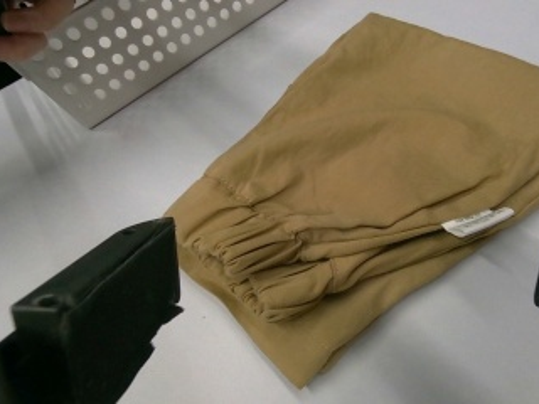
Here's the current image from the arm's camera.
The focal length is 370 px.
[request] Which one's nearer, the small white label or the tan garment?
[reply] It's the small white label.
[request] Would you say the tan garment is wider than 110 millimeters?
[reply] yep
